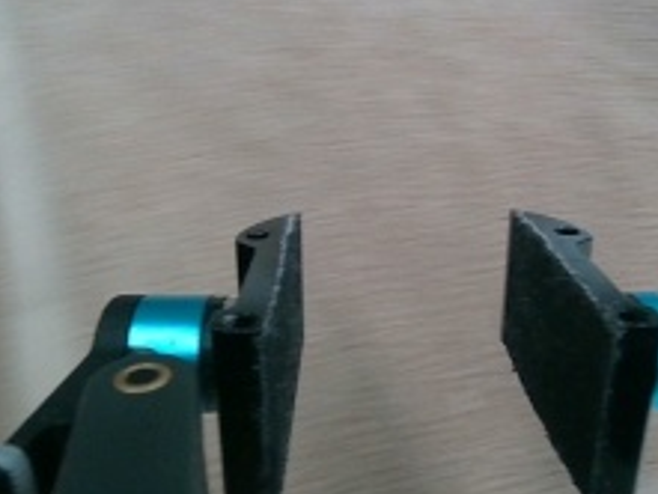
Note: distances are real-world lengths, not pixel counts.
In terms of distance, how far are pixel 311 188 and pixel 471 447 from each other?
9.6 cm

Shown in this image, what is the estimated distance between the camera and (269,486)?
0.079m

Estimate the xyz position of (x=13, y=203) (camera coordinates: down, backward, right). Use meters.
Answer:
(-0.014, -0.216, -0.105)

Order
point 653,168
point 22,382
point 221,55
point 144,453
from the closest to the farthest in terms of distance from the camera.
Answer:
point 144,453
point 22,382
point 653,168
point 221,55

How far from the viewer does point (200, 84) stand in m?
0.245

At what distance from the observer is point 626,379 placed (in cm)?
7.4

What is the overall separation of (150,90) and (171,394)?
0.200 metres

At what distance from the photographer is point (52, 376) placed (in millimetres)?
181

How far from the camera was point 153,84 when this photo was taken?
0.246m

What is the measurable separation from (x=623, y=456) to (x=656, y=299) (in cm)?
2.0

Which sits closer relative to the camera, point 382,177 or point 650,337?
point 650,337

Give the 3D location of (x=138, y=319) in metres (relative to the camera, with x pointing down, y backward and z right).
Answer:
(0.009, -0.079, -0.023)

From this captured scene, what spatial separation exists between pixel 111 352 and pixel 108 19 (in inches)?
9.07

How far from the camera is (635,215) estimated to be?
0.206 m

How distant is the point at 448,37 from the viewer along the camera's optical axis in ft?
0.841

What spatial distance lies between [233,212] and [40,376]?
0.075 m

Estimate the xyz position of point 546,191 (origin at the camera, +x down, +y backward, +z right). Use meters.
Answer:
(-0.018, -0.212, 0.072)

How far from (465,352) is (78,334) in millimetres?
111

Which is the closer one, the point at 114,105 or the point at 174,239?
the point at 174,239

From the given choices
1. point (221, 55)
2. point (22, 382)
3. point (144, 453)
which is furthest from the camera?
point (221, 55)

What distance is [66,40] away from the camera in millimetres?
263

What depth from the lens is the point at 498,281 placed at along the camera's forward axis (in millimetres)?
194
